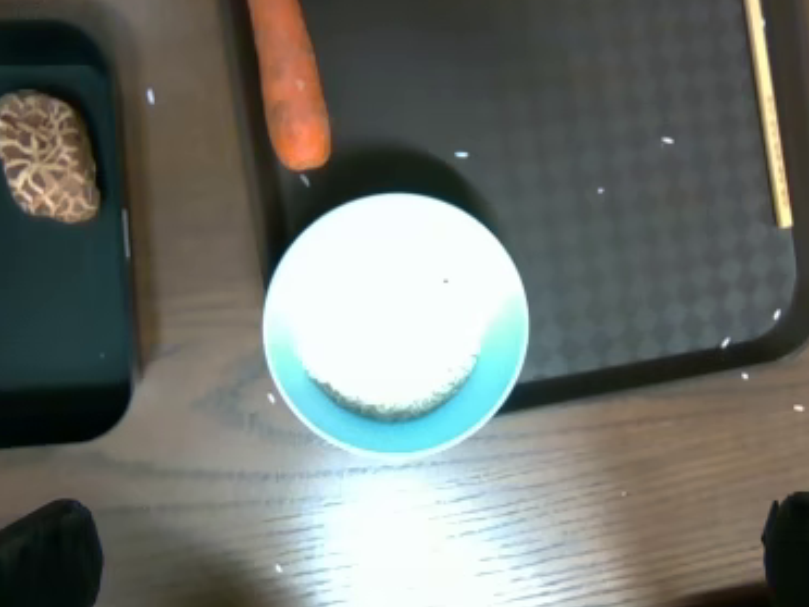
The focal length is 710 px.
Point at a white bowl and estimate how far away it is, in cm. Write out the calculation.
Pixel: (396, 242)
Opposite edges: (264, 325), (527, 325)
Span in pixels = 527 − 264 = 263 px
Physical span ≈ 12.0 cm
Depth = focal length × physical span / span in pixels = 710 × 12.0 / 263 = 32.4 cm
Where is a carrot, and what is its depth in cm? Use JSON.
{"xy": [294, 107], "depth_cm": 32.8}
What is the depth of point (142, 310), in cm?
35.2
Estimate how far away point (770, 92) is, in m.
0.384
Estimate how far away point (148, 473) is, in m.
0.355
